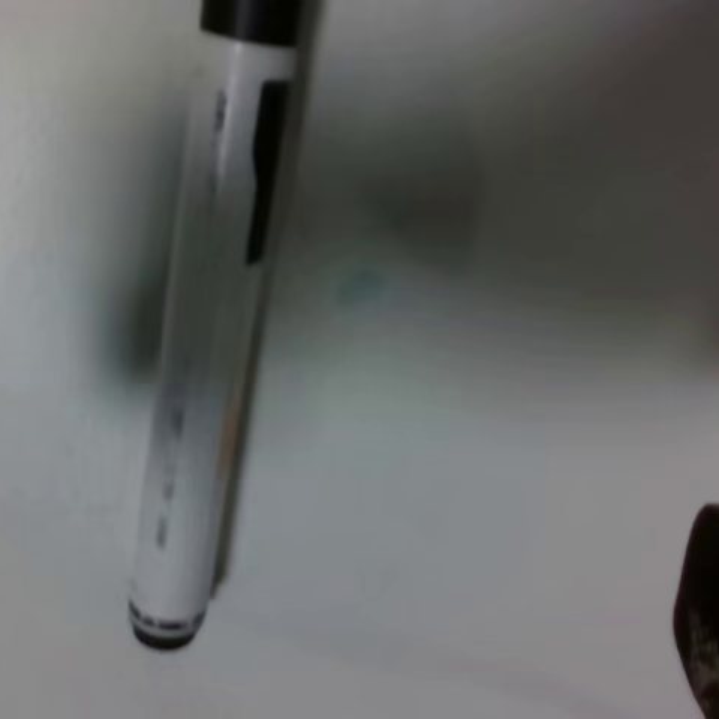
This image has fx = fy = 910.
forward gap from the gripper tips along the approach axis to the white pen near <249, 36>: 3 cm
